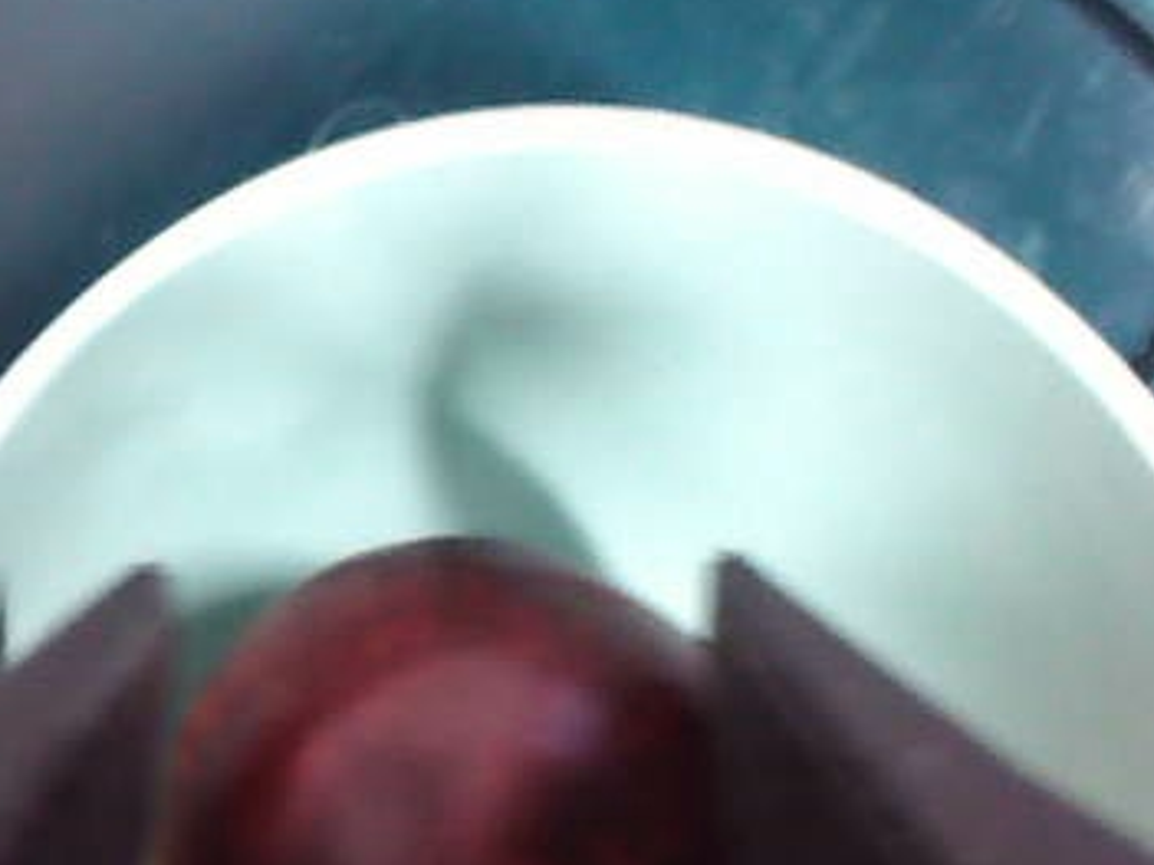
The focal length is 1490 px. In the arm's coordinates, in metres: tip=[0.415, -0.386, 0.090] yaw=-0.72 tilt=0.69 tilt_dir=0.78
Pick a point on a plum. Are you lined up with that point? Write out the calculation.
Plum: at (452, 800)
Going straight down, the gripper lands at: (454, 601)
Gap right in the picture ≈ -0.002 m
Gap up in the picture ≈ -0.015 m
Picture right, in the arm's axes = (cos(yaw), sin(yaw)) = (cos(-0.72), sin(-0.72)) = (0.752, -0.659)
Picture up, in the arm's axes = (-sin(yaw), cos(yaw)) = (0.659, 0.752)
Move = gap right × picture right + gap up × picture up = -0.002 × (0.752, -0.659) + (-0.015) × (0.659, 0.752) = (-0.011, -0.010) m
Goal = tip + move = (0.415, -0.386) + (-0.011, -0.010) = (0.404, -0.396) m
Distance to move = √((-0.011)² + (-0.010)²) = 0.015 m
Lined up (within 0.02 m)? 0.015 < 0.02, so yes
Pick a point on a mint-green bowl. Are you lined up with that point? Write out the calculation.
Mint-green bowl: at (846, 376)
Going straight down, the gripper lands at: (454, 601)
Gap right in the picture ≈ 0.038 m
Gap up in the picture ≈ 0.022 m
Picture right, in the arm's axes = (cos(yaw), sin(yaw)) = (cos(-0.72), sin(-0.72)) = (0.752, -0.659)
Picture up, in the arm's axes = (-sin(yaw), cos(yaw)) = (0.659, 0.752)
Move = gap right × picture right + gap up × picture up = 0.038 × (0.752, -0.659) + 0.022 × (0.659, 0.752) = (0.043, -0.008) m
Goal = tip + move = (0.415, -0.386) + (0.043, -0.008) = (0.458, -0.394) m
Distance to move = √(0.043² + (-0.008)²) = 0.044 m
Lined up (within 0.02 m)? 0.044 ≥ 0.02, so no
